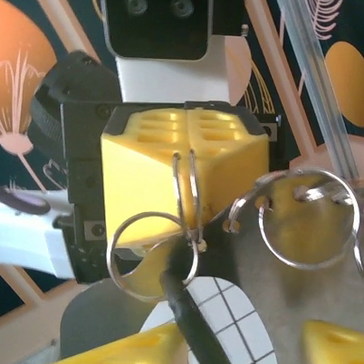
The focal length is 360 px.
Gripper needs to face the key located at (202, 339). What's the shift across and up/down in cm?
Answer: 1.0 left, then 0.7 up
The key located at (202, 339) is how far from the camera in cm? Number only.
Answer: 8.4
